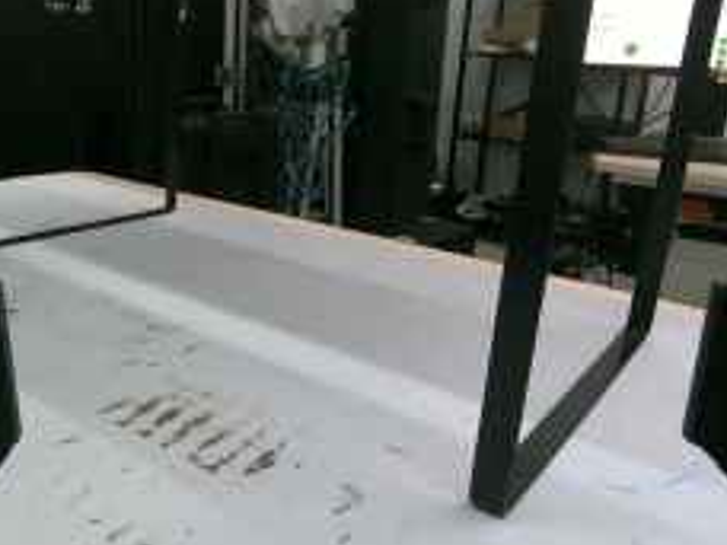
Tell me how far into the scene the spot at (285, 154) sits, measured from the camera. 241.6 centimetres.
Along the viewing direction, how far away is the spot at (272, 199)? 225.9 centimetres.
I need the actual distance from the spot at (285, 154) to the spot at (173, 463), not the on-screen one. 225.3 centimetres.
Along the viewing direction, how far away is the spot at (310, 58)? 257.2 centimetres.
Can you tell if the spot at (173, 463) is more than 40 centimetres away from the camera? No.
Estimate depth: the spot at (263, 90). 259.6 centimetres.
